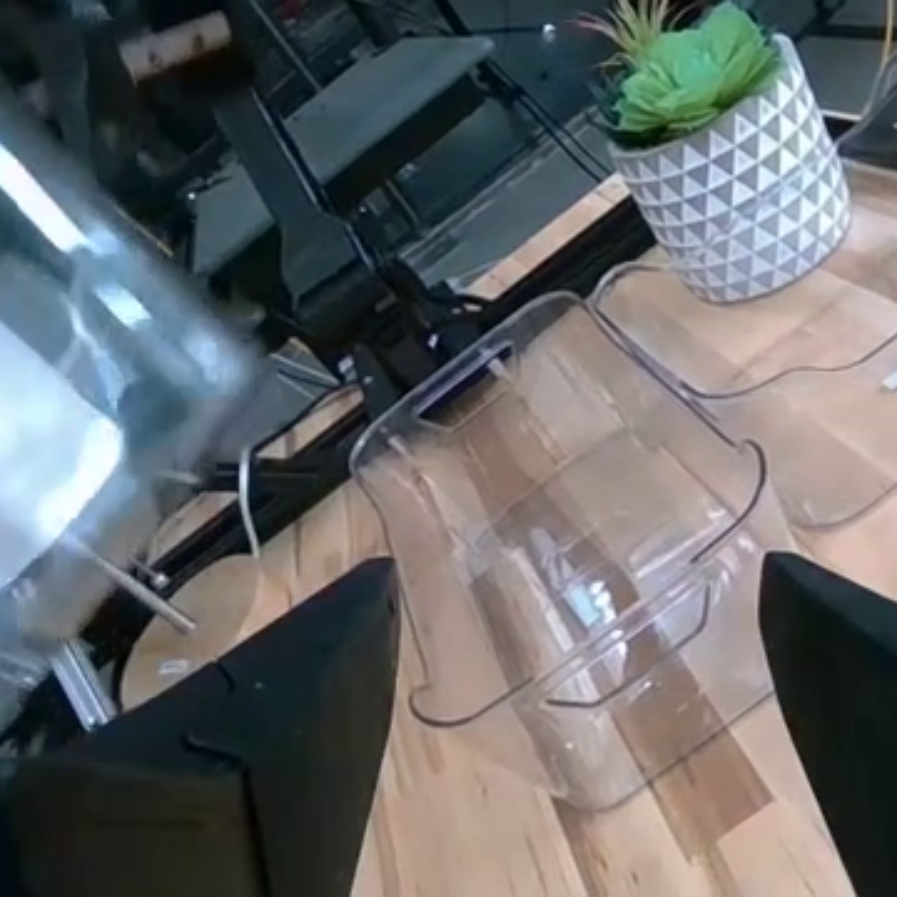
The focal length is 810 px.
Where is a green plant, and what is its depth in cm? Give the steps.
Position in the image: (686, 71)
Edges: (613, 78), (770, 39)
Apparent span = √((770 − 613)² + (78 − 39)²) = 162 px
True span ≈ 10.2 cm
Distance from the camera = focal length × true span / apparent span = 810 × 10.2 / 162 = 51.0 cm
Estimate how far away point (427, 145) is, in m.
1.037
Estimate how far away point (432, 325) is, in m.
0.700
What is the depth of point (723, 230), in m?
0.544
